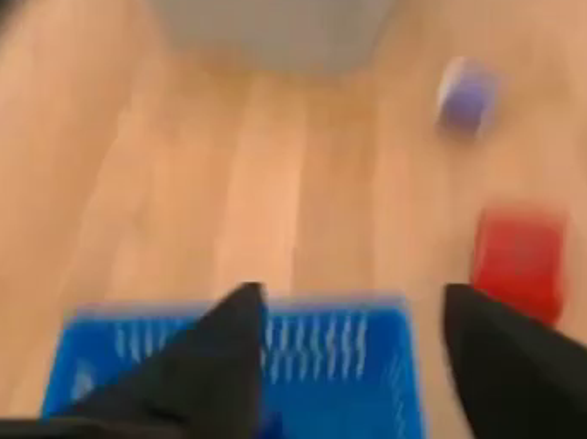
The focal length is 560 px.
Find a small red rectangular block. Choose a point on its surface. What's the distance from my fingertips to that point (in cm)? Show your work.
Where the fingertips would meet: at (352, 302), depth ≈ 11.0 cm
Small red rectangular block: at (519, 239), depth ≈ 29.0 cm
Ahead = object depth - fingertip depth = 29.0 - 11.0 = 18.0 cm
Right of the fingertips ≈ 10.5 cm
Down from the fingertips ≈ -0.1 cm
Straight-line distance = √(ahead² + right² + down²) = √(18.0² + 10.5² + (-0.1)²) = 20.8 cm
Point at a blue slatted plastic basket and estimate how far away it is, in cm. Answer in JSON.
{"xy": [339, 378], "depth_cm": 26.6}
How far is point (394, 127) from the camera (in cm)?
38.6
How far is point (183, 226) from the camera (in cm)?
34.8
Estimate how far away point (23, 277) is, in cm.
33.4
